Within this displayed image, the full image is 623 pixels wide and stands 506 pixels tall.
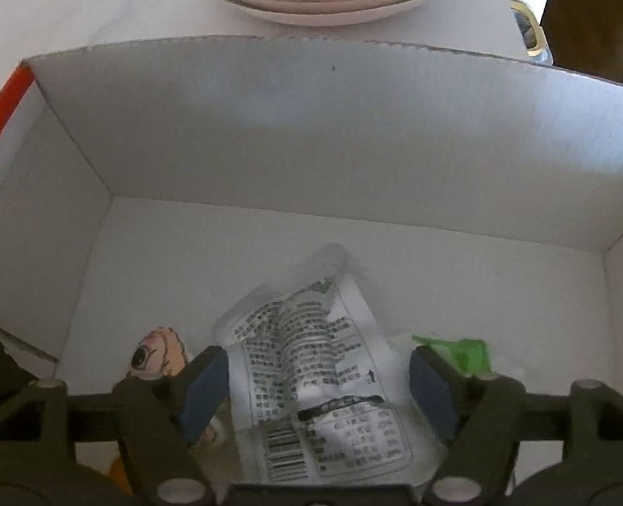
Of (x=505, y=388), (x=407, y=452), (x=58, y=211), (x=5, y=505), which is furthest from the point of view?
(x=58, y=211)

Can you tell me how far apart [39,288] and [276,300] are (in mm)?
107

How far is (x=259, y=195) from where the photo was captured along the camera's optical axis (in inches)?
8.53

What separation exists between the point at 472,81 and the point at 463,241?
0.308ft

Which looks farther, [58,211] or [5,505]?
[58,211]

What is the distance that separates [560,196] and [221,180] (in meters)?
0.150

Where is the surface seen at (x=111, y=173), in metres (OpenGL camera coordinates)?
(-0.100, 0.039, -0.214)

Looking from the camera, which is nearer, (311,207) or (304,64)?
(304,64)

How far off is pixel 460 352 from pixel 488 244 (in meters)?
0.086

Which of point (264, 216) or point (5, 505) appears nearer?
point (5, 505)

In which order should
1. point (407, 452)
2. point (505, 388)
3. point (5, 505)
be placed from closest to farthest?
point (5, 505) → point (505, 388) → point (407, 452)

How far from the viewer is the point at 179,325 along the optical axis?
206 mm

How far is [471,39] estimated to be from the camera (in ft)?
0.940

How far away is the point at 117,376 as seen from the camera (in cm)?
19.6

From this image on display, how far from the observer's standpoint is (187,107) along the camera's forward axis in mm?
168

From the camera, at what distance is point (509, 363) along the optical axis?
186mm

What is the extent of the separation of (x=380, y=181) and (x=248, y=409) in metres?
0.105

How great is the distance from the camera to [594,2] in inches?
56.13

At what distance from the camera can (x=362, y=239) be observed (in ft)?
0.713

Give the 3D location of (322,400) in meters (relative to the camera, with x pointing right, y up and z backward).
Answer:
(0.003, -0.049, -0.149)

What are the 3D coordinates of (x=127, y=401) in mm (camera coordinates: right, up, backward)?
(-35, -28, -81)

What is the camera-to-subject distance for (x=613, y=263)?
0.188m

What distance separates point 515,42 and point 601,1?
178.1 centimetres
